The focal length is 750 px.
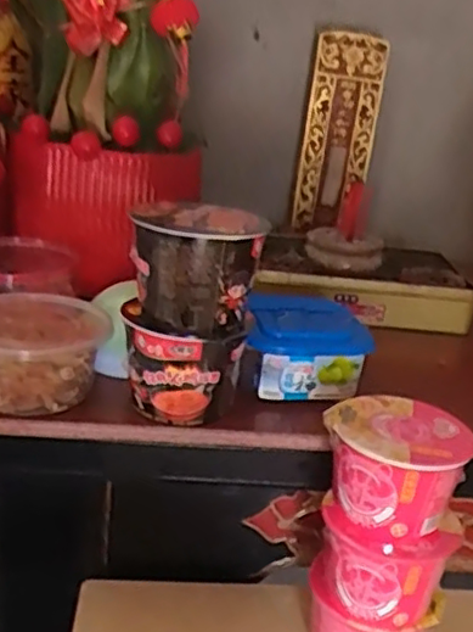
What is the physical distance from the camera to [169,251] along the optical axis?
1.650ft

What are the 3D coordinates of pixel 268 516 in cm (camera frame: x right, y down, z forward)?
(2.7, 17.4, 64.2)

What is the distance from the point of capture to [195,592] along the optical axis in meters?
0.629

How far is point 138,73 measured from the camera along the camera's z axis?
733 mm

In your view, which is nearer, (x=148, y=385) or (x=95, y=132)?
(x=148, y=385)

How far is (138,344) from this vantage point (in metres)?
0.540

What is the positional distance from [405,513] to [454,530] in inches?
2.48

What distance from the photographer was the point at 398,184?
1107 mm

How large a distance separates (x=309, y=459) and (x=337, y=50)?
0.610 m

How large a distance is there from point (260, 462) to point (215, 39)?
591mm

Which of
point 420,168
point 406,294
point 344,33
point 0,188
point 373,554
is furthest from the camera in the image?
point 420,168

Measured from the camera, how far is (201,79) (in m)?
0.966

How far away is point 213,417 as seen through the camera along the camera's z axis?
1.853 ft

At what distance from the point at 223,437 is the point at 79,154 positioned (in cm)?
30.1

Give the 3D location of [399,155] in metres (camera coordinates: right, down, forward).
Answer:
(0.237, -0.232, 1.083)

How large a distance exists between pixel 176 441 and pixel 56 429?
0.287 ft

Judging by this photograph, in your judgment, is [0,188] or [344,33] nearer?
[0,188]

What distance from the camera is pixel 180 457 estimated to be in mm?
569

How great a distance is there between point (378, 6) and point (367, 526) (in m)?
0.772

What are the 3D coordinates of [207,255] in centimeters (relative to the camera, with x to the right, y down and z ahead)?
(-1.9, -4.1, 50.5)

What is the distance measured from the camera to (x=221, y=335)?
538 mm

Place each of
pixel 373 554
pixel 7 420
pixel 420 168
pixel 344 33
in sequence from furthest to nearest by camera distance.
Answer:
pixel 420 168, pixel 344 33, pixel 7 420, pixel 373 554

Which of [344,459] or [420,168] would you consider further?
[420,168]
